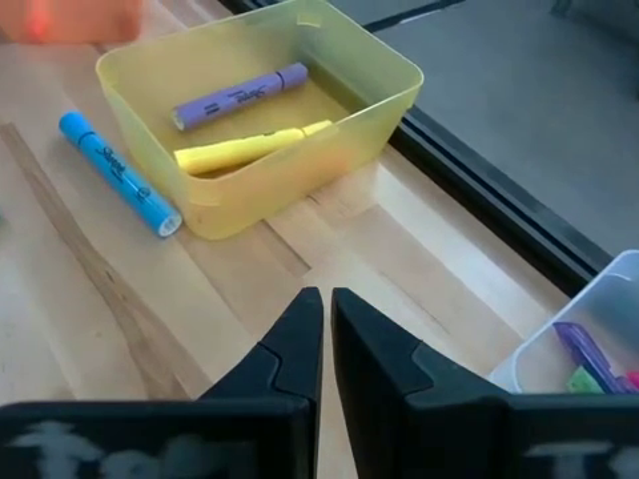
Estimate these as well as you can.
Give the depth of the spot at (397, 458) relative to the camera. I need it in centimeters.
6.5
Distance of the spot at (129, 39) from the lens, in centimeters?
37.5
I'd like to know which is nearer the camera: the spot at (369, 403) or the spot at (625, 124).
spot at (369, 403)
From this vantage point, how far off is the spot at (477, 103), in centimeters?
186.5
What's the camera depth reading for the spot at (434, 337), in centimeters?
25.9
What's the range from the camera to the spot at (236, 182), in centimeters?
22.7
